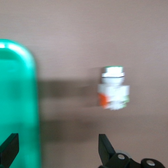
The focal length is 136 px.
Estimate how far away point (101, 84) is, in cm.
21.5
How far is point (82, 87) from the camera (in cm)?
22.2
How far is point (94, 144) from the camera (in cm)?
24.0
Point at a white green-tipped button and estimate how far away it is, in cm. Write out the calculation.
Location: (114, 89)
Endpoints: (113, 66), (113, 110)
Span in pixels = 110 − 66 = 44 px
Real span ≈ 6.5 cm
Depth = focal length × real span ÷ span in pixels = 136 × 6.5 ÷ 44 = 20.1 cm
